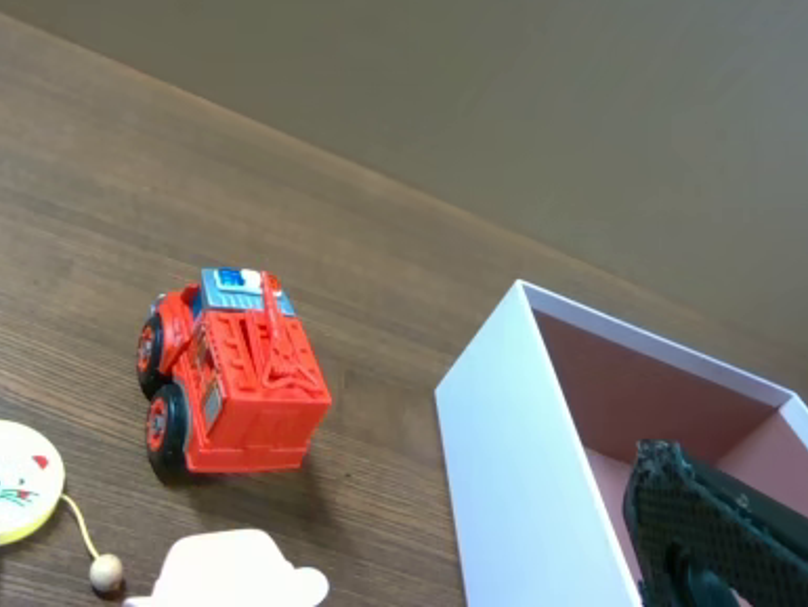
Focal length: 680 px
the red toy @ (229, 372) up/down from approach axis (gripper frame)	down: 8.9 cm
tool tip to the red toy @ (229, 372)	16.5 cm
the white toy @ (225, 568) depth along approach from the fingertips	7.9 cm
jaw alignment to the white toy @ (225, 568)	left: 2.5 cm, then down: 12.3 cm
